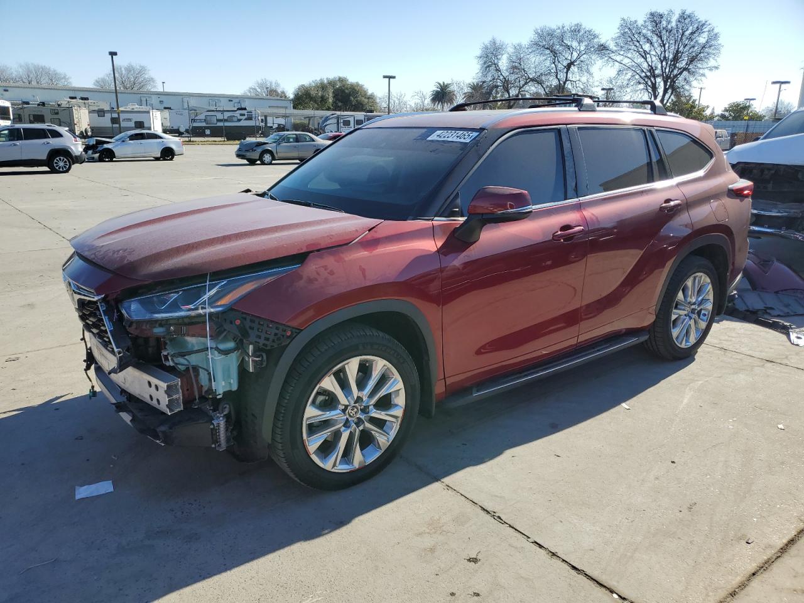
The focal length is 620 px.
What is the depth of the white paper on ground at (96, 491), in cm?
313.3
